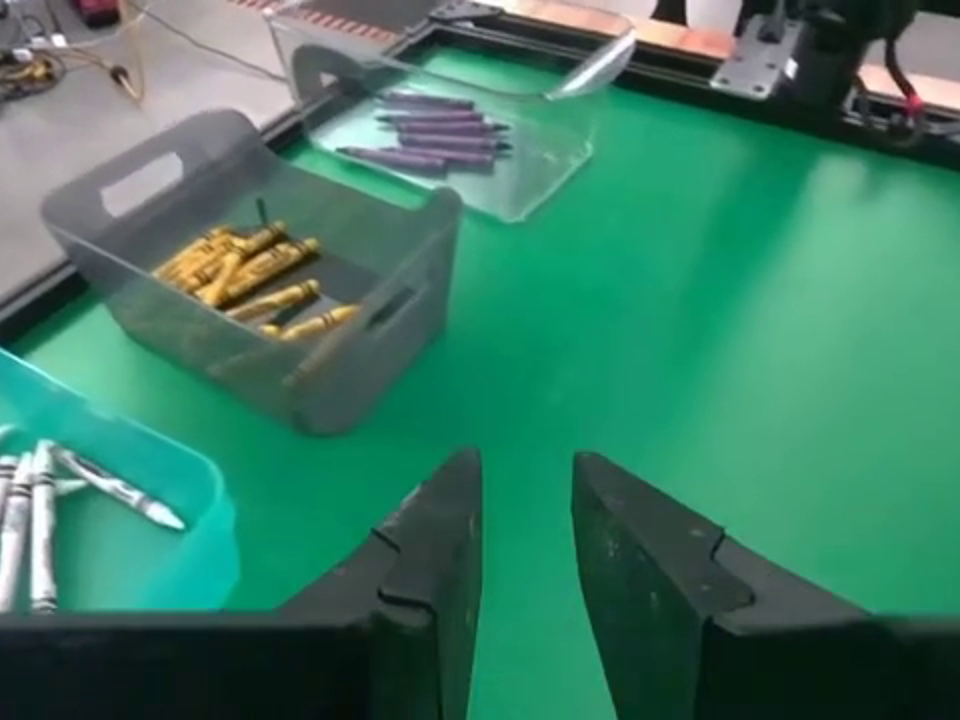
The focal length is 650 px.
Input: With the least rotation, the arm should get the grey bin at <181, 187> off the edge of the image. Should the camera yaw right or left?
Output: right
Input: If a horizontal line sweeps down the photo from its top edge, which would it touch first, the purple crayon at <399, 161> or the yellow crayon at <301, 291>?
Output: the purple crayon
